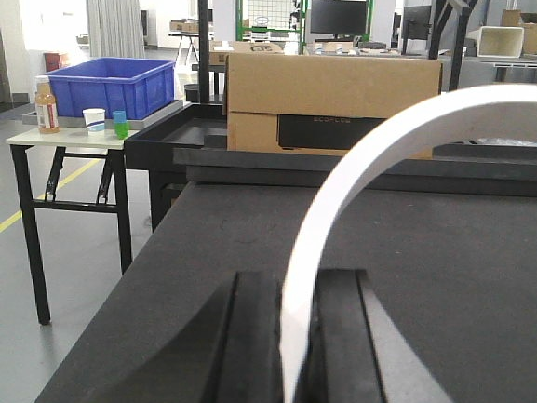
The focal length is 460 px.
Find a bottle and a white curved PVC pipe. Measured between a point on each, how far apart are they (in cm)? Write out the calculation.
Bottle: pixel (47, 105), depth ≈ 164.0 cm
White curved PVC pipe: pixel (391, 148), depth ≈ 12.3 cm
Offset across the image ≈ 89.2 cm
Depth offset = 164.0 - 12.3 = 151.7 cm
Distance = √(offset across the image² + depth offset²) = √(89.2² + 151.7²) = 176.0 cm
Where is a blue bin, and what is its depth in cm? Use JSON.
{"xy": [112, 86], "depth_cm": 171.6}
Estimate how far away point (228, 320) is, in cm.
8.4
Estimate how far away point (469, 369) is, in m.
0.52
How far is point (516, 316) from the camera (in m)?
0.62
